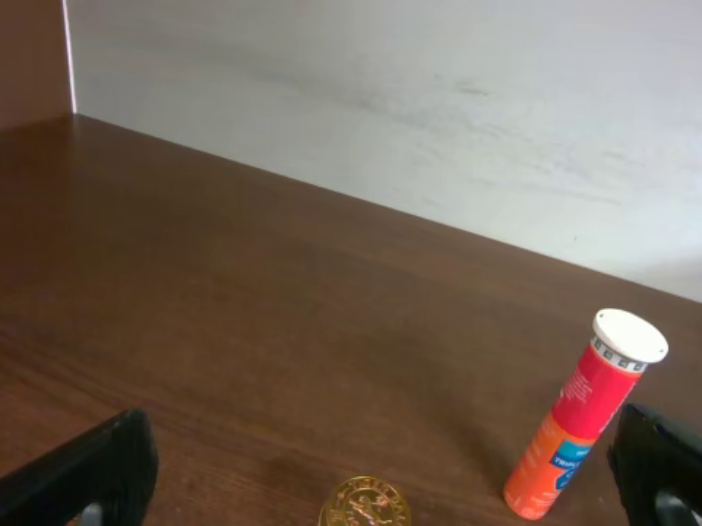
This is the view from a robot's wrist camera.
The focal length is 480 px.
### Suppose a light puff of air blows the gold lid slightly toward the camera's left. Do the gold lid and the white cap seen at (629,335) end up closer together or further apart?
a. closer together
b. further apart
b

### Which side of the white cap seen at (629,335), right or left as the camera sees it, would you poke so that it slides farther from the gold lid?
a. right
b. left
b

